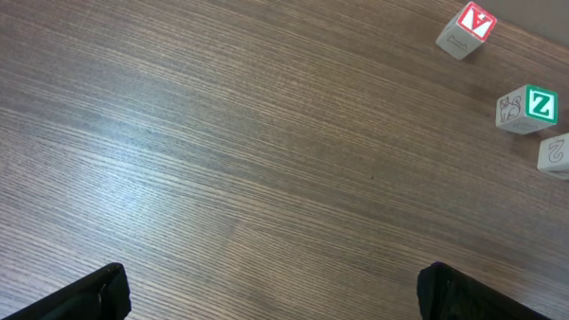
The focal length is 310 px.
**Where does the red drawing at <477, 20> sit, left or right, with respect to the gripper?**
Right.

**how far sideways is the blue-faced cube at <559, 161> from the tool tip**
23.9 cm to the right.

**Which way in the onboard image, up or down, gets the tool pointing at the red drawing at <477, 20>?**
Up.

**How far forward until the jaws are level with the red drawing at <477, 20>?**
22.5 cm.

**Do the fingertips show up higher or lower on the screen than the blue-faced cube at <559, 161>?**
Lower.

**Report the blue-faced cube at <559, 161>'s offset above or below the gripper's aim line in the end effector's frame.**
3.4 cm down.

